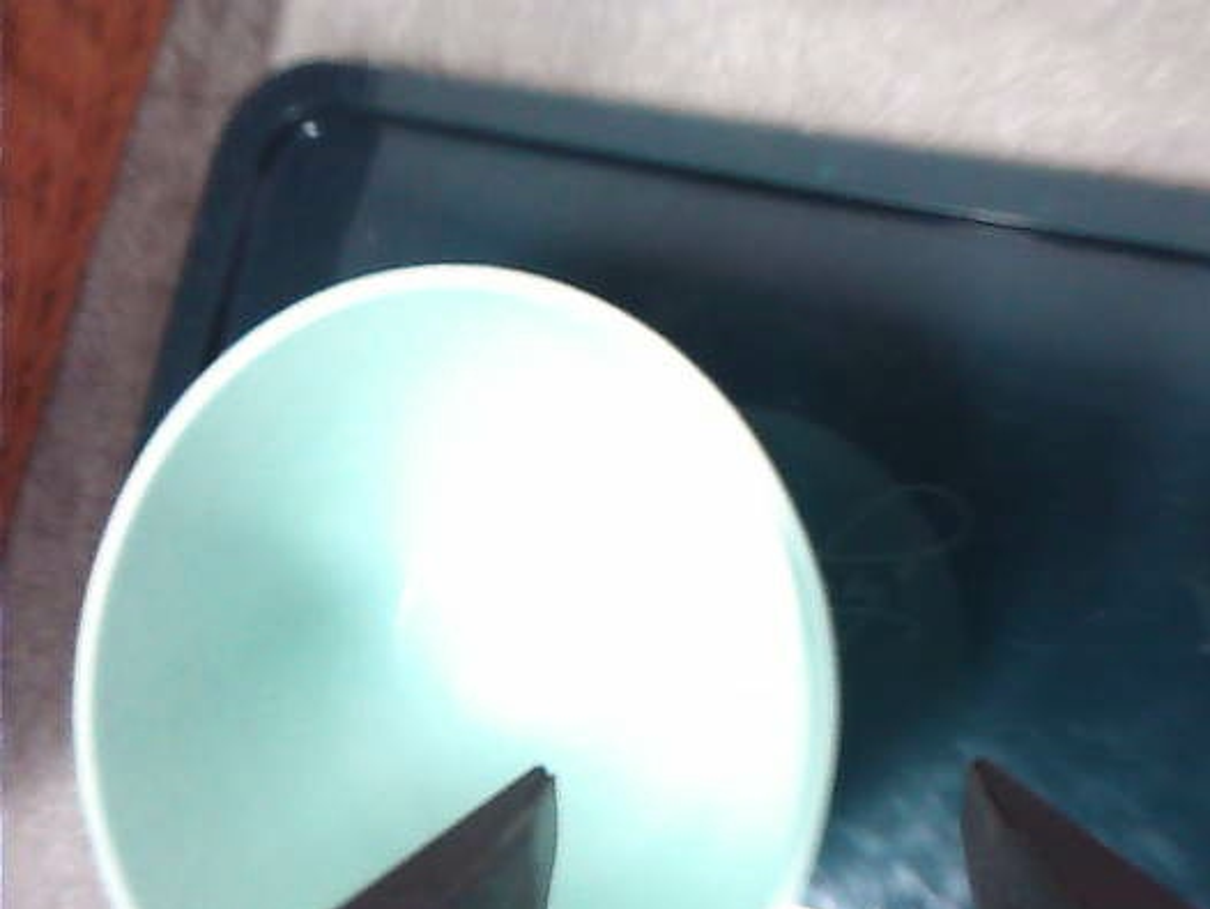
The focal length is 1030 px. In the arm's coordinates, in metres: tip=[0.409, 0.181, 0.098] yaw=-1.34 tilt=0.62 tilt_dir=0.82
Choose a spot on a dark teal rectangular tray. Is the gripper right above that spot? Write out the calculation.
Dark teal rectangular tray: pixel (1151, 530)
Spot straight below the gripper: (789, 790)
Error right in the picture ≈ 0.044 m
Error up in the picture ≈ 0.039 m
Picture right, in the arm's axes = (cos(yaw), sin(yaw)) = (cos(-1.34), sin(-1.34)) = (0.229, -0.973)
Picture up, in the arm's axes = (-sin(yaw), cos(yaw)) = (0.973, 0.229)
Move = error right × picture right + error up × picture up = 0.044 × (0.229, -0.973) + 0.039 × (0.973, 0.229) = (0.048, -0.034) m
New position = tip + move = (0.409, 0.181) + (0.048, -0.034) = (0.457, 0.147) m
Length of the move = √(0.048² + (-0.034)²) = 0.059 m
Lined up (within 0.02 m)? 0.059 ≥ 0.02, so no
